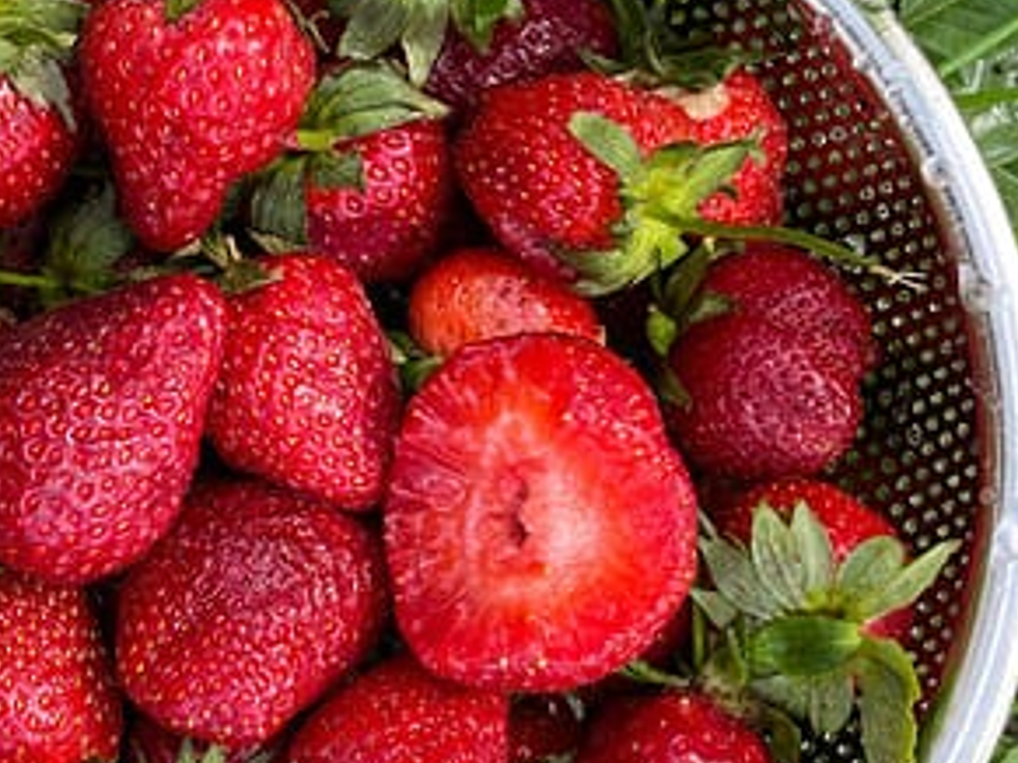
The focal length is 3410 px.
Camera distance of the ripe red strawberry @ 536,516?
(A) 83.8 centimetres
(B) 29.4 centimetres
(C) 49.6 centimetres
C
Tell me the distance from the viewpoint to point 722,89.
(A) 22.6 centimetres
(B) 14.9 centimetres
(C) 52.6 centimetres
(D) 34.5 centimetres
C
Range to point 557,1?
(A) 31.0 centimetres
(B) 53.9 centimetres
B
